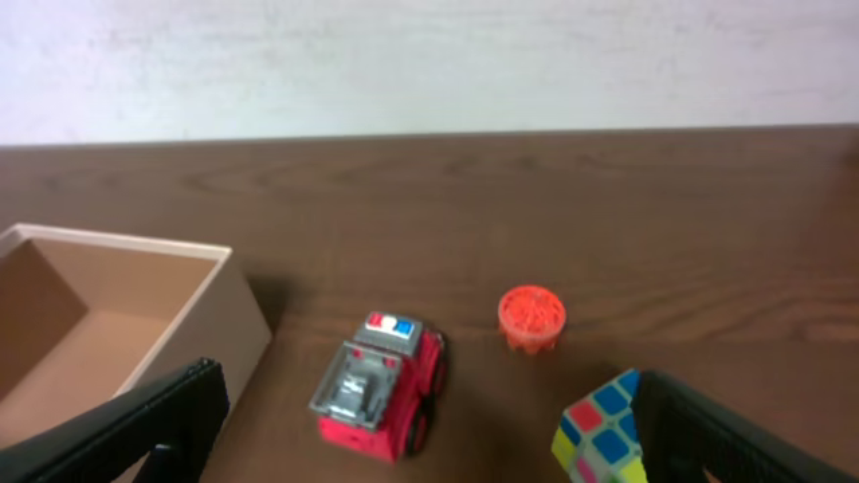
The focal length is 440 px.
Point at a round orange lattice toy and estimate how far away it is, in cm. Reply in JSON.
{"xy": [532, 313], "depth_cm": 33.8}
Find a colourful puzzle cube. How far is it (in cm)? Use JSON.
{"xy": [595, 443], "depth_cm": 23.3}
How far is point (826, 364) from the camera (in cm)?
32.0
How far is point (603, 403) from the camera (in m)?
0.249
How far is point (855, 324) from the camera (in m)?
0.344
